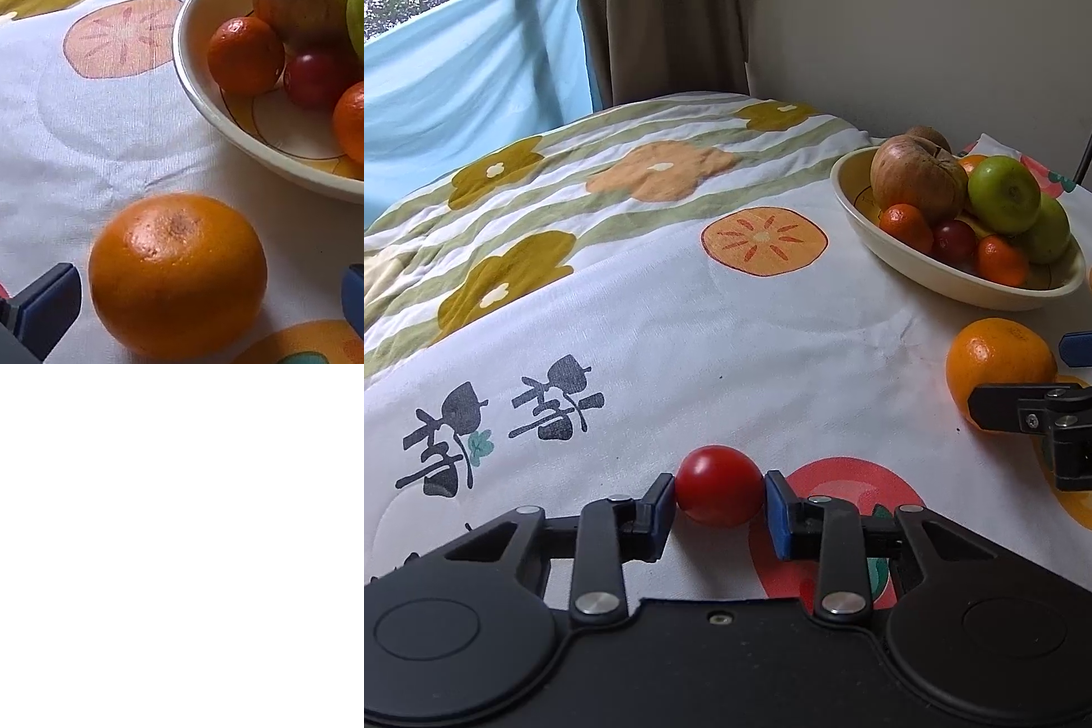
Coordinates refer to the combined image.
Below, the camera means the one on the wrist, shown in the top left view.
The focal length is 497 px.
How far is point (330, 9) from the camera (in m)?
0.203
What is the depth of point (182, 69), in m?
0.207
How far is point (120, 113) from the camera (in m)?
0.245
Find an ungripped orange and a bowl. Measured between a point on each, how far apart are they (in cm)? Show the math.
Ungripped orange: at (178, 274), depth ≈ 13.6 cm
Bowl: at (201, 91), depth ≈ 19.9 cm
Offset across the image ≈ 5.9 cm
Depth offset = 19.9 - 13.6 = 6.3 cm
Straight-line distance = √(offset across the image² + depth offset²) = √(5.9² + 6.3²) = 8.6 cm
